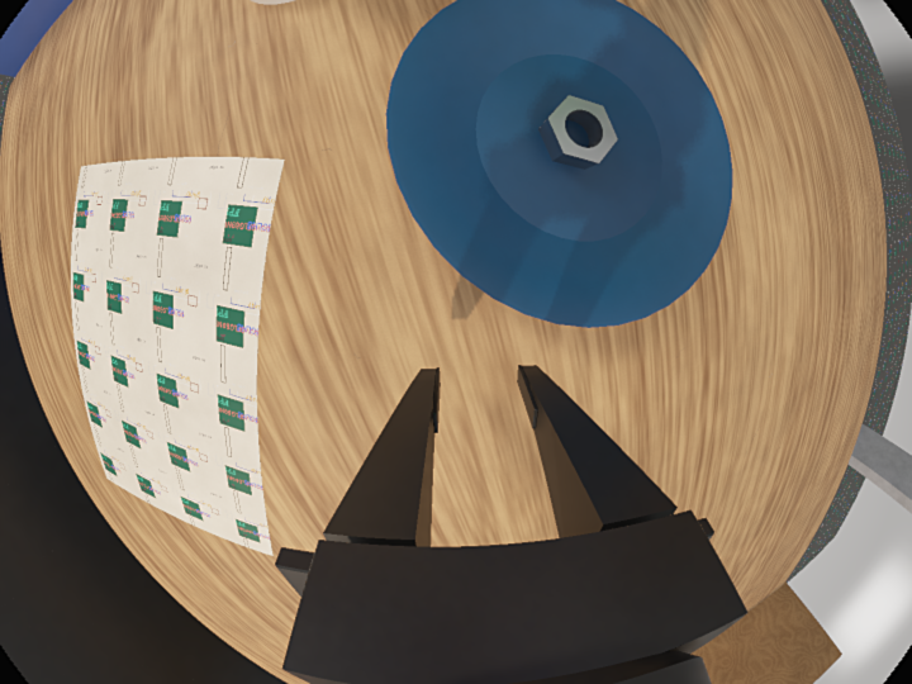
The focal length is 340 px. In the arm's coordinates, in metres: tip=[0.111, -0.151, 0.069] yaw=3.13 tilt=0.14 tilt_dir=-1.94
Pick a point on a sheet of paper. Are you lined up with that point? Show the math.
Sheet of paper: pixel (176, 331)
Where the gripper would land: (472, 354)
Offset right in the picture ≈ -0.186 m
Offset up in the picture ≈ 0.023 m
Picture right, in the arm's axes = (cos(yaw), sin(yaw)) = (cos(3.13), sin(3.13)) = (-1.000, 0.012)
Picture up, in the arm's axes = (-sin(yaw), cos(yaw)) = (-0.012, -1.000)
Move = offset right × picture right + offset up × picture up = -0.186 × (-1.000, 0.012) + 0.023 × (-0.012, -1.000) = (0.186, -0.025) m
Goal = tip + move = (0.111, -0.151) + (0.186, -0.025) = (0.297, -0.176) m
Distance to move = √(0.186² + (-0.025)²) = 0.188 m
Lined up (within 0.02 m)? 0.188 ≥ 0.02, so no
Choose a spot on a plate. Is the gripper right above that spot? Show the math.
Plate: pixel (537, 204)
Where the gripper would land: (472, 354)
Offset right in the picture ≈ 0.034 m
Offset up in the picture ≈ 0.078 m
Picture right, in the arm's axes = (cos(yaw), sin(yaw)) = (cos(3.13), sin(3.13)) = (-1.000, 0.012)
Picture up, in the arm's axes = (-sin(yaw), cos(yaw)) = (-0.012, -1.000)
Move = offset right × picture right + offset up × picture up = 0.034 × (-1.000, 0.012) + 0.078 × (-0.012, -1.000) = (-0.035, -0.078) m
Goal = tip + move = (0.111, -0.151) + (-0.035, -0.078) = (0.076, -0.229) m
Distance to move = √((-0.035)² + (-0.078)²) = 0.085 m
Lined up (within 0.02 m)? 0.085 ≥ 0.02, so no
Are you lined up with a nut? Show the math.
Nut: pixel (589, 123)
Where the gripper would land: (472, 354)
Offset right in the picture ≈ 0.062 m
Offset up in the picture ≈ 0.123 m
Picture right, in the arm's axes = (cos(yaw), sin(yaw)) = (cos(3.13), sin(3.13)) = (-1.000, 0.012)
Picture up, in the arm's axes = (-sin(yaw), cos(yaw)) = (-0.012, -1.000)
Move = offset right × picture right + offset up × picture up = 0.062 × (-1.000, 0.012) + 0.123 × (-0.012, -1.000) = (-0.063, -0.122) m
Goal = tip + move = (0.111, -0.151) + (-0.063, -0.122) = (0.048, -0.273) m
Distance to move = √((-0.063)² + (-0.122)²) = 0.137 m
Lined up (within 0.02 m)? 0.137 ≥ 0.02, so no
